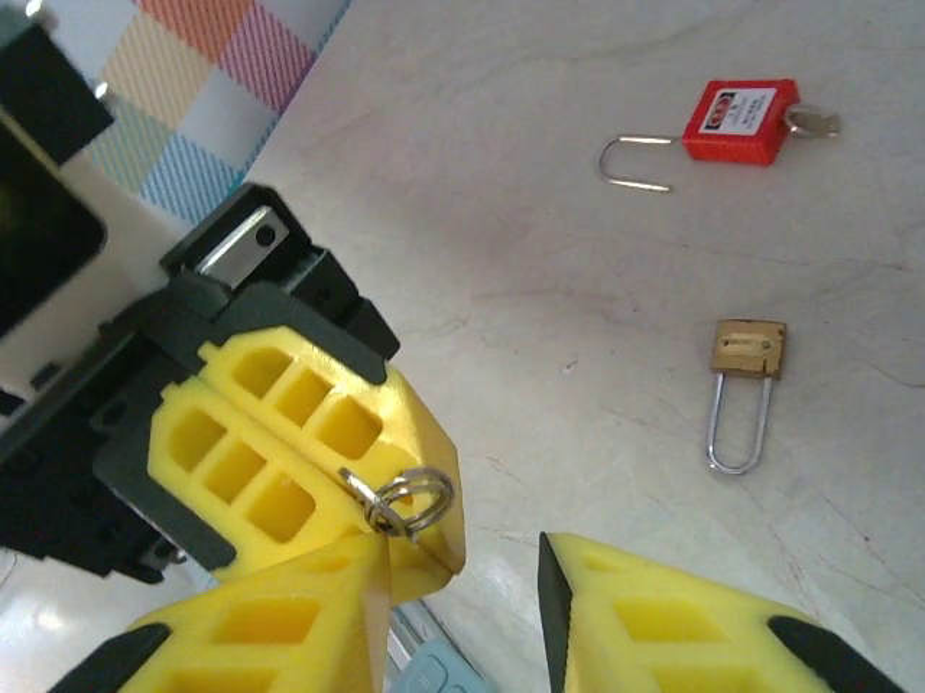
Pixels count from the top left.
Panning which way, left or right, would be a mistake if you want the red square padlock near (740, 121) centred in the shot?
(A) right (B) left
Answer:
B
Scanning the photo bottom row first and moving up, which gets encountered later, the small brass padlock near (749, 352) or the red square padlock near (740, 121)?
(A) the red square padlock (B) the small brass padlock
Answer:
A
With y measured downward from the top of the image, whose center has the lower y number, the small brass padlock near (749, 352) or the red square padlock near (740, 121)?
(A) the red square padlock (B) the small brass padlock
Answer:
A
